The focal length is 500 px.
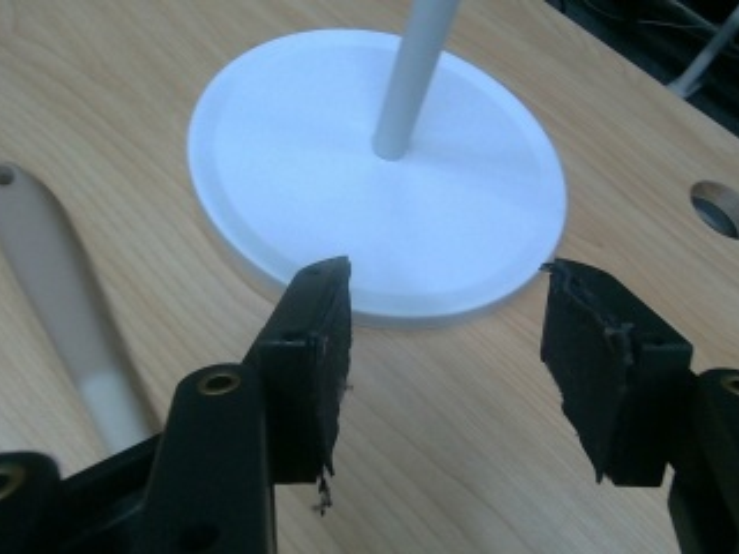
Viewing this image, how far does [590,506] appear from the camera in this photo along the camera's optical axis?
0.672 ft

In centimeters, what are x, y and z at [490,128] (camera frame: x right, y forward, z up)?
(7.4, 30.2, 9.1)

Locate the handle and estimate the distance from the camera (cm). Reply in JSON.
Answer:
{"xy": [54, 282], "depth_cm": 20.7}

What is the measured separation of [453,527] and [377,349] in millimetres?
79

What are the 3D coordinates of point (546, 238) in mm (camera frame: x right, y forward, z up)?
(94, 262, 20)

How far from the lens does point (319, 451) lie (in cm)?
7.8

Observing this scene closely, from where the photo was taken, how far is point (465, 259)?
24.7 cm

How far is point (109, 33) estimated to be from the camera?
30.5cm

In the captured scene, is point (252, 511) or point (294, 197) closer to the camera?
point (252, 511)

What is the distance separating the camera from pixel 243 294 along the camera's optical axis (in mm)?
229

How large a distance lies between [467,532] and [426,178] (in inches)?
6.79

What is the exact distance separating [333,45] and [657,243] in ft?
0.76

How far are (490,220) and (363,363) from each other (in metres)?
0.10

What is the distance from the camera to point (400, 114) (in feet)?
0.82

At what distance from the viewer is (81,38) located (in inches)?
11.75

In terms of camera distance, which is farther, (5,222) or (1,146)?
(1,146)

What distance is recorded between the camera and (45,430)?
0.19m

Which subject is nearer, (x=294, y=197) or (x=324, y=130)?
(x=294, y=197)
